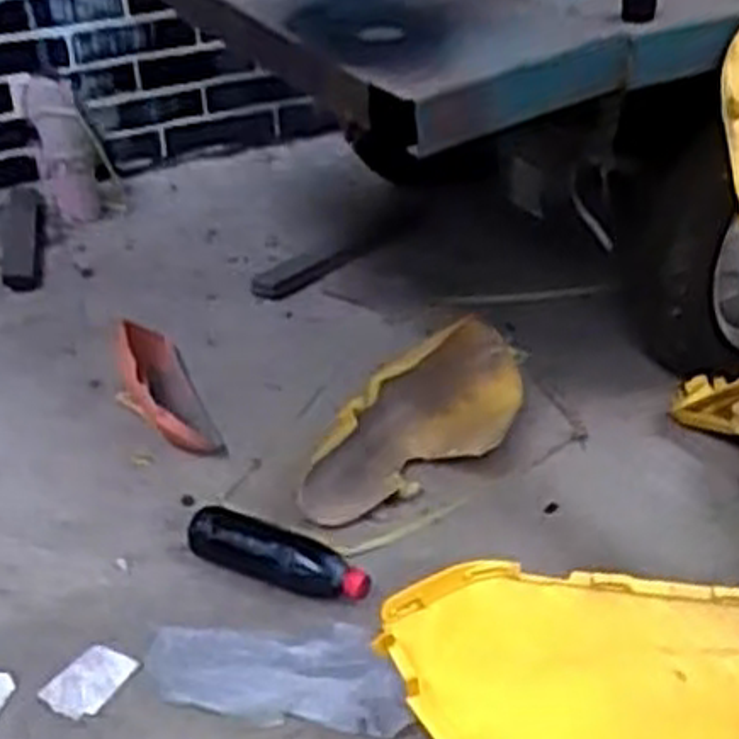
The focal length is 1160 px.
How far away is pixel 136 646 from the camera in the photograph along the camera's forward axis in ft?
3.966

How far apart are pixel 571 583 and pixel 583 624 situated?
41 mm

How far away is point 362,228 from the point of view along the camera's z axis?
1.847 meters

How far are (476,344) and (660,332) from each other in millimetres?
318

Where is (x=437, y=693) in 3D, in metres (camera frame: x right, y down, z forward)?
(0.062, 0.298, 1.036)

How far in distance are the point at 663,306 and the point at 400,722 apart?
32.78 inches

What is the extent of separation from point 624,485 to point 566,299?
0.388 metres

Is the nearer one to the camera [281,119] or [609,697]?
[609,697]

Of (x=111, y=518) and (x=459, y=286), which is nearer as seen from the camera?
(x=111, y=518)

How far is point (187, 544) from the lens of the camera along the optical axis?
4.380 ft

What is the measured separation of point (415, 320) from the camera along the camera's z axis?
181.0 cm

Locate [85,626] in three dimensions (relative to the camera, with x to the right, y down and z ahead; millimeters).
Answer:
(-311, 281, 1255)

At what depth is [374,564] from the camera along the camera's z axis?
4.380 feet

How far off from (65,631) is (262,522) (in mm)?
249

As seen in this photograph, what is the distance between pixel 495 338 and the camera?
5.086 feet

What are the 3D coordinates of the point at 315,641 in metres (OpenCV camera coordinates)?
(-0.055, 0.275, 1.152)

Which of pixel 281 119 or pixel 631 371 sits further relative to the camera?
pixel 281 119

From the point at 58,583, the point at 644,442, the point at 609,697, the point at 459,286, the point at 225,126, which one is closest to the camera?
the point at 609,697

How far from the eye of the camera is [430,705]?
1036 millimetres

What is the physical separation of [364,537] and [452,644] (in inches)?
12.02

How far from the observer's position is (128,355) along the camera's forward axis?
5.148 feet

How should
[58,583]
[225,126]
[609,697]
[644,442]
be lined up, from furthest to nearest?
1. [225,126]
2. [644,442]
3. [58,583]
4. [609,697]

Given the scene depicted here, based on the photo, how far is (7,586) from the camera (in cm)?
132.1
